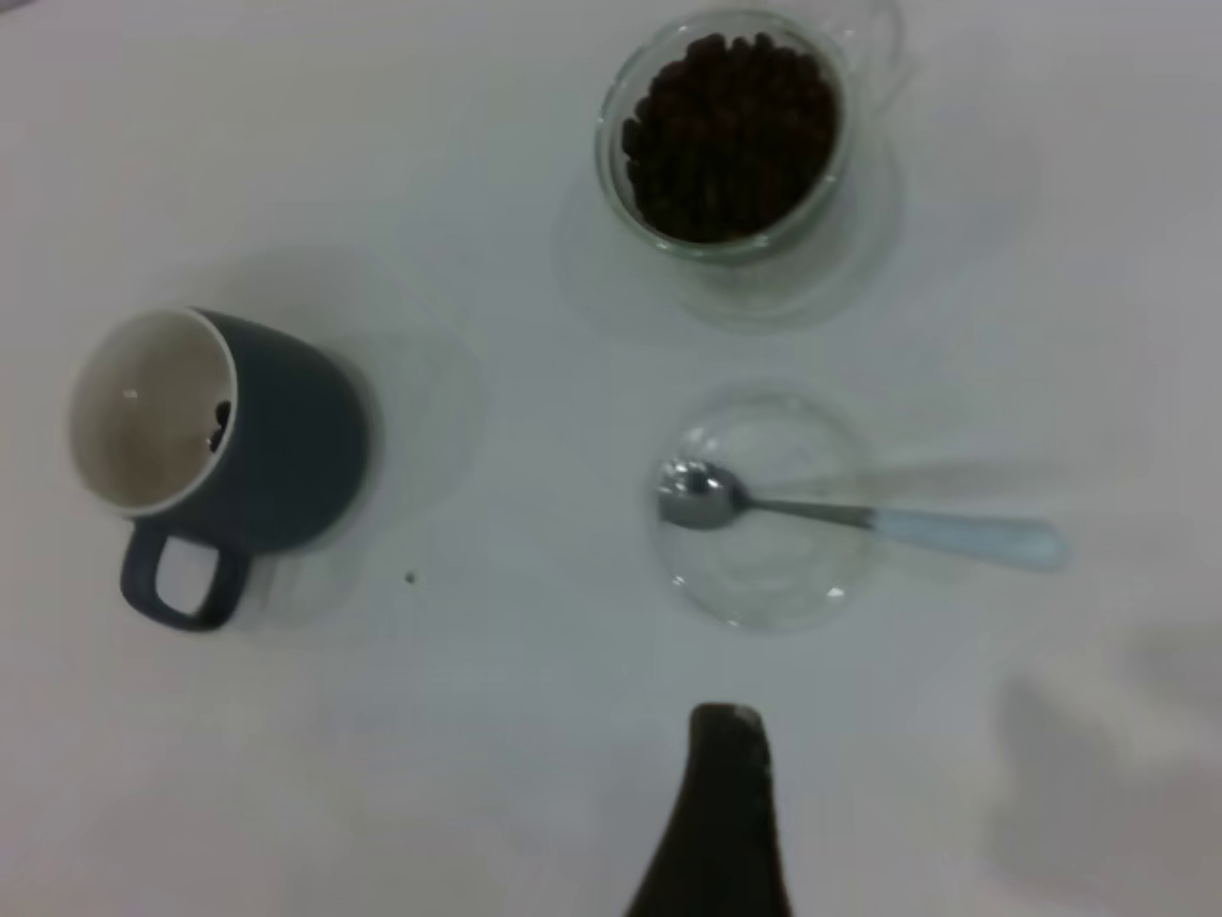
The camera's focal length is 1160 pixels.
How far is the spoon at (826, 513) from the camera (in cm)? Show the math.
True size ≈ 14.4 cm
Opposite edges: (657, 489), (1067, 548)
Apparent size = √((1067 − 657)² + (548 − 489)²) = 414 px
Depth = focal length × true size ÷ apparent size = 1160 × 14.4 ÷ 414 = 40.3 cm
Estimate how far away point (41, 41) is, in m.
0.617
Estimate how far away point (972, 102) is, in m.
0.434
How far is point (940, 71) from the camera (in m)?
0.440
